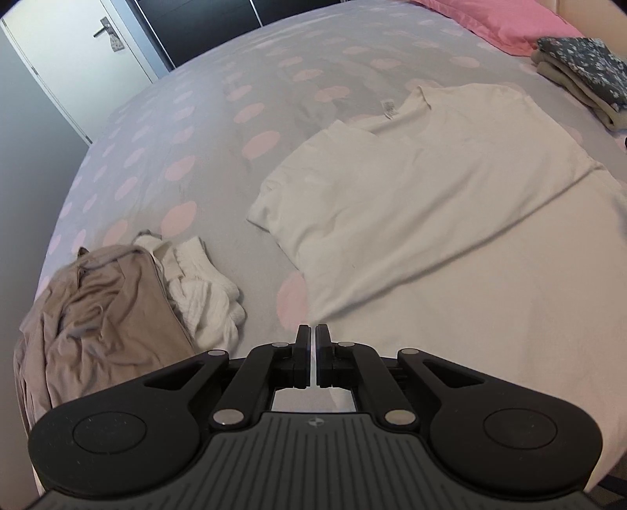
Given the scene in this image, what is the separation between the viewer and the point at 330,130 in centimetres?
42.7

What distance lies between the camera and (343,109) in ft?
1.57

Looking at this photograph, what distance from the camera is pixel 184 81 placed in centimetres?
90.3

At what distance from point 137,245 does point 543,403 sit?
1.330 feet

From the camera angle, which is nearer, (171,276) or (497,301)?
(497,301)

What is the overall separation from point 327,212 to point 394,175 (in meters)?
0.11

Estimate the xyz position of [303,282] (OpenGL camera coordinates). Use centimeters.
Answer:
(-1.3, -2.2, -32.0)

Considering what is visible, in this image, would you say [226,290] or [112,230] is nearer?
[226,290]

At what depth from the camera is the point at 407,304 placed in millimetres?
272

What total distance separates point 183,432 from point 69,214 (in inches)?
38.27

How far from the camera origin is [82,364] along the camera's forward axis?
0.21 metres

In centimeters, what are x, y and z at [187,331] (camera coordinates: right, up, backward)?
(-13.6, -7.4, -28.6)

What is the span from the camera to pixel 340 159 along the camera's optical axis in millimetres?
397

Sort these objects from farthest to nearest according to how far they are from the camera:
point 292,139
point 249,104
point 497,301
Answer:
point 249,104, point 292,139, point 497,301

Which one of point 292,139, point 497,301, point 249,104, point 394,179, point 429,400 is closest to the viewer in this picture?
point 429,400

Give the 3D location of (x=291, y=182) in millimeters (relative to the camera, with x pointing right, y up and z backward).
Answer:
(-31, 105, -375)

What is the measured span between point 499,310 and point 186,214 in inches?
17.89

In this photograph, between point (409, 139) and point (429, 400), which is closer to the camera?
point (429, 400)

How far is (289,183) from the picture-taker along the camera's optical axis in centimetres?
37.7

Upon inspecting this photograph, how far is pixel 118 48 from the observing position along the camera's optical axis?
1397mm

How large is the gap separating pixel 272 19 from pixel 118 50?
4.118 feet

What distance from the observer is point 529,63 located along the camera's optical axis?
463 mm

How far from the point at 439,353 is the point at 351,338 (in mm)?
86
